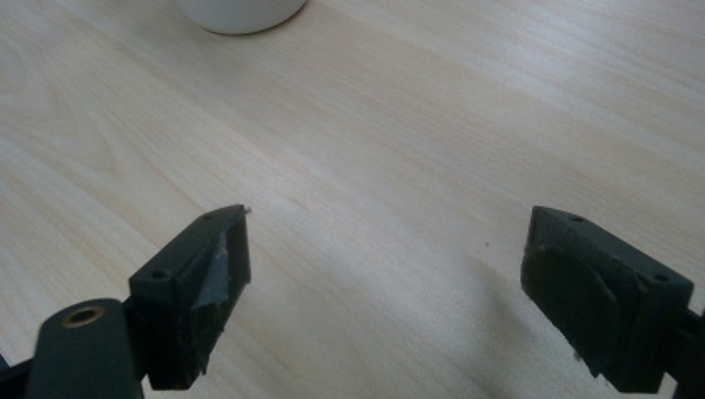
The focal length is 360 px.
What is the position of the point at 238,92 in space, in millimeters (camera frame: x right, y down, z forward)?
(-51, -48, 162)

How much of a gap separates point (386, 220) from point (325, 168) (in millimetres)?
32

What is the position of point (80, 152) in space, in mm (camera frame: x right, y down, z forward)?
(-114, -20, 151)

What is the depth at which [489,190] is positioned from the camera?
0.13 metres

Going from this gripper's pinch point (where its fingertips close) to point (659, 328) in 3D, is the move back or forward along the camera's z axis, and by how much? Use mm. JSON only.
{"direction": "back", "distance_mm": 51}

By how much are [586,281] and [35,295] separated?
0.17 m

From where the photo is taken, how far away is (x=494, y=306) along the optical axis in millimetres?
115

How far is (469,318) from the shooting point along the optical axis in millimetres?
114

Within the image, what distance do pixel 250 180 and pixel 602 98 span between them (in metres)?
0.15

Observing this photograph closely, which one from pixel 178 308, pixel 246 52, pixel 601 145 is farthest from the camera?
pixel 246 52

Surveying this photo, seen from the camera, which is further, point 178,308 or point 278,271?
point 278,271

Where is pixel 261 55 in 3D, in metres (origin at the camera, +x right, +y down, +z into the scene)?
(-0.043, -0.068, 0.172)

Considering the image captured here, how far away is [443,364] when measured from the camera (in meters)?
0.11

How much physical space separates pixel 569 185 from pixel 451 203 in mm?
45

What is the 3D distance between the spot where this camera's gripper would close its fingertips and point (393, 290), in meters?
0.03

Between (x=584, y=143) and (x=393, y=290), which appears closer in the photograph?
(x=393, y=290)

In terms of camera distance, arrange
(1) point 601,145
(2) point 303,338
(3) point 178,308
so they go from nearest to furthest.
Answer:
1. (3) point 178,308
2. (2) point 303,338
3. (1) point 601,145

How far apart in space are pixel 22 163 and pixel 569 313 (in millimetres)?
201

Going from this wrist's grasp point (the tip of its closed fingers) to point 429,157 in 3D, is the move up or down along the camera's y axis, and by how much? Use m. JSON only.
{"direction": "up", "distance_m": 0.023}

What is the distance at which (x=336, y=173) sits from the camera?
0.459 ft

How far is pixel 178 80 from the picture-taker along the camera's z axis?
0.548 ft

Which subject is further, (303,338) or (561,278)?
(303,338)

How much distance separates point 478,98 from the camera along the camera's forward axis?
0.504ft

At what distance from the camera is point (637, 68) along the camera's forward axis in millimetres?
157

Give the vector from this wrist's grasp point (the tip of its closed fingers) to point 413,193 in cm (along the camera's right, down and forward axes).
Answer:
(1.4, -0.9, 2.2)

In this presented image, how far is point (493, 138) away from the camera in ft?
0.47

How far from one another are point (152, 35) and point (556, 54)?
196 millimetres
